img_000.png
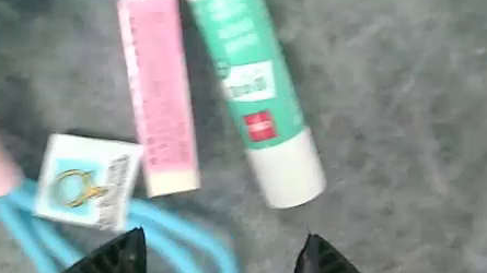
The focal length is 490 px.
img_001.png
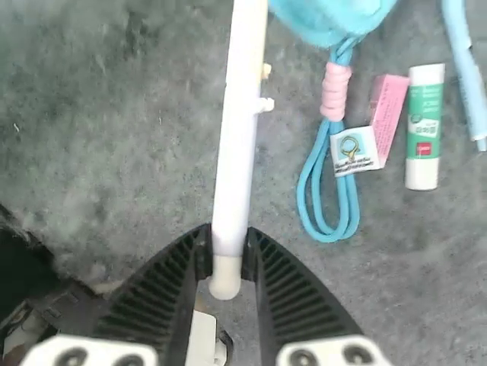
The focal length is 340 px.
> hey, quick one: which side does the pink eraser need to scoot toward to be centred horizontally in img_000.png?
Right
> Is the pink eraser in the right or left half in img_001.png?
Right
